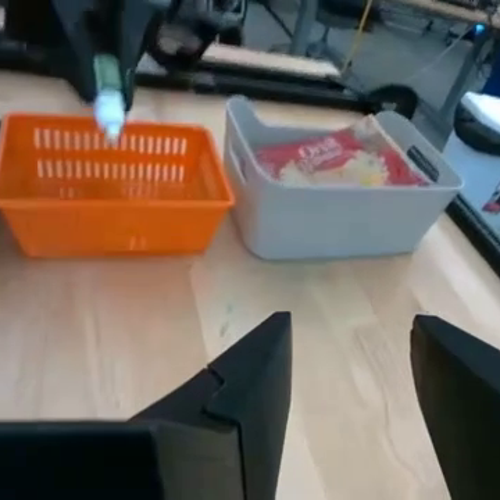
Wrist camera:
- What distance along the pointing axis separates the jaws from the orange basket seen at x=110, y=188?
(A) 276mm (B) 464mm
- A
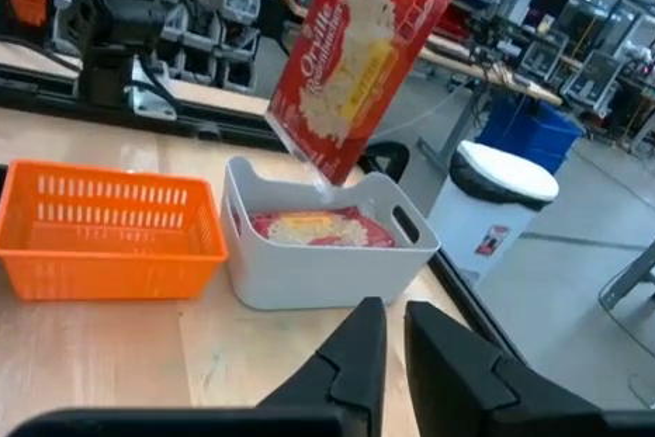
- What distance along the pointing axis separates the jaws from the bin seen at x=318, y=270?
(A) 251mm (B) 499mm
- A
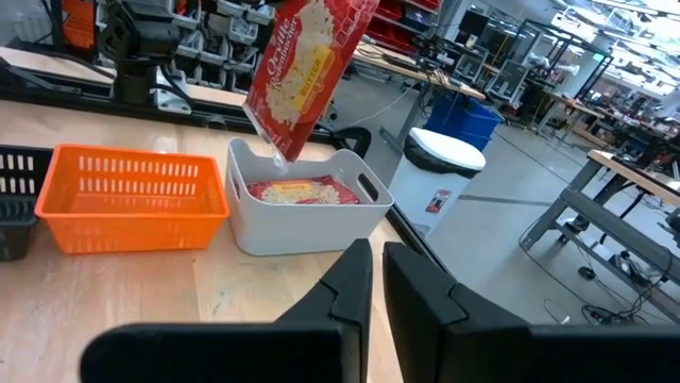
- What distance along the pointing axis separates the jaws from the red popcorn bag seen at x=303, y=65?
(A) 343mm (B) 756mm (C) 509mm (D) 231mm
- D
